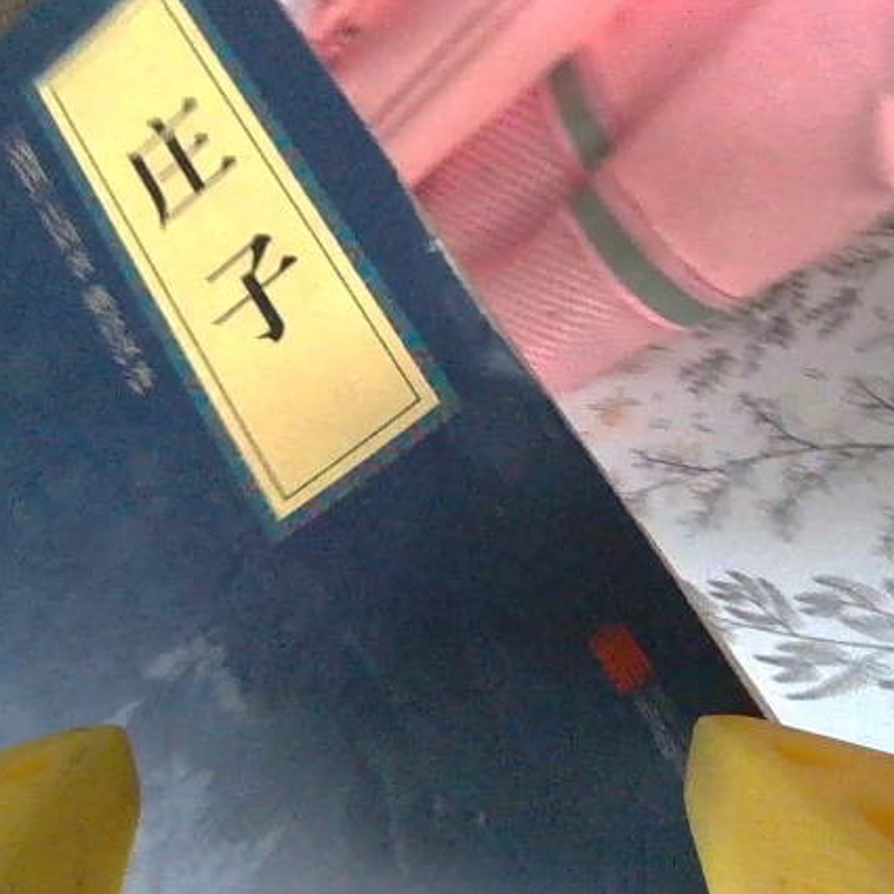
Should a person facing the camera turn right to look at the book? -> Yes.
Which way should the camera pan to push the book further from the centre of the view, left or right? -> Right.
